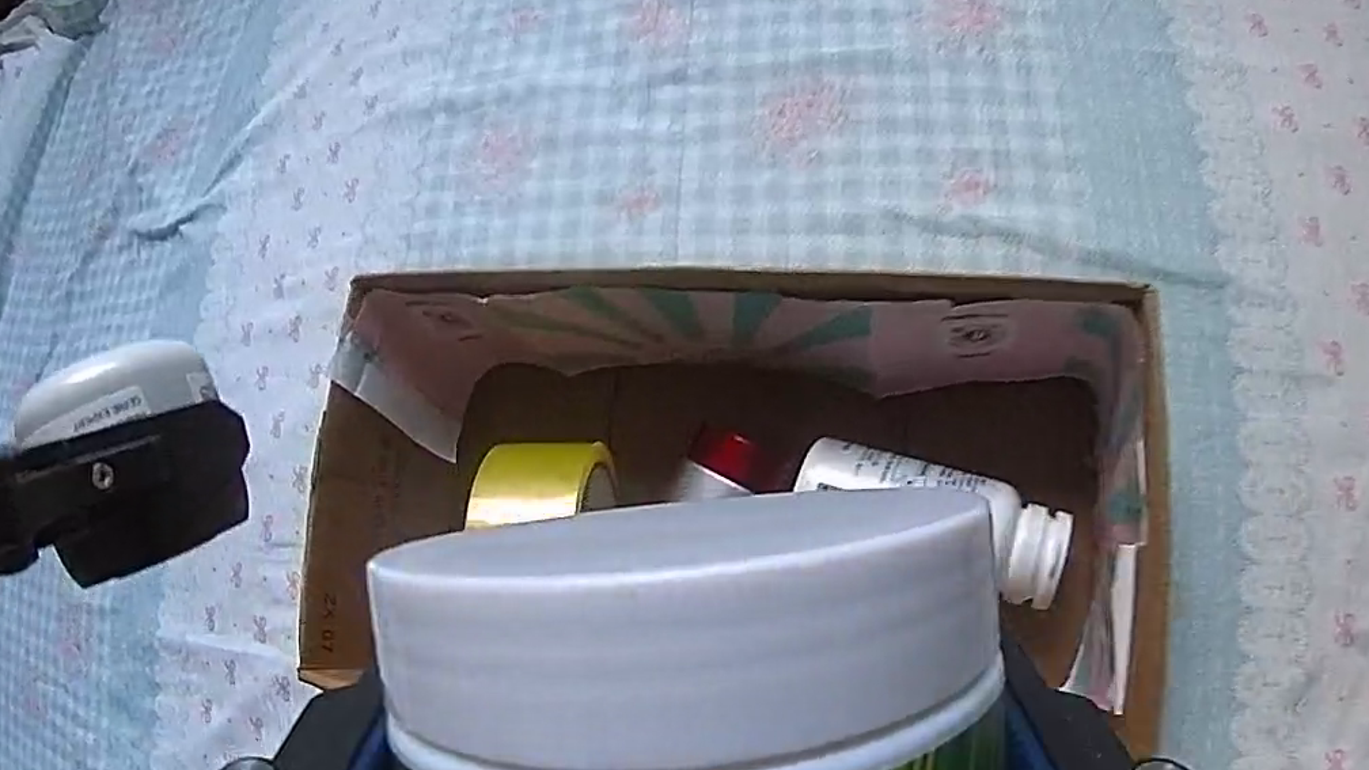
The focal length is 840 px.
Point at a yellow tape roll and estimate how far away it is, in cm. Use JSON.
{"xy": [526, 485], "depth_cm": 30.4}
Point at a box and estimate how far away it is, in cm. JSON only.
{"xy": [1031, 386], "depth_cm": 33.4}
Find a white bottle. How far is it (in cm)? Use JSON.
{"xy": [1031, 539], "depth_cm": 28.5}
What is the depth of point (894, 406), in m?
0.349
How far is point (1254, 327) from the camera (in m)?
0.312
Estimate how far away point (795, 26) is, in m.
0.410
